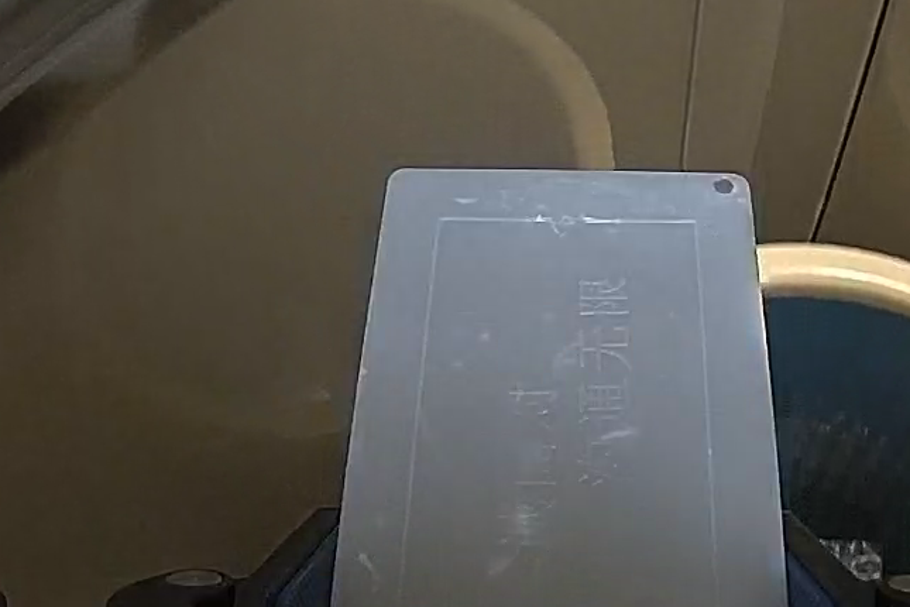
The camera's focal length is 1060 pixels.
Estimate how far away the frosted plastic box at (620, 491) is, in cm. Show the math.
Actual span ≈ 5.8 cm
Endpoints: (344, 487), (777, 494)
Span in the image = √((777 - 344)² + (494 - 487)²) = 433 px
Depth = focal length · actual span / span in the image = 1060 · 5.8 / 433 = 14.2 cm
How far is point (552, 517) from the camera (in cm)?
13.6
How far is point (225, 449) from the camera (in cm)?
28.5
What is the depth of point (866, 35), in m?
0.428
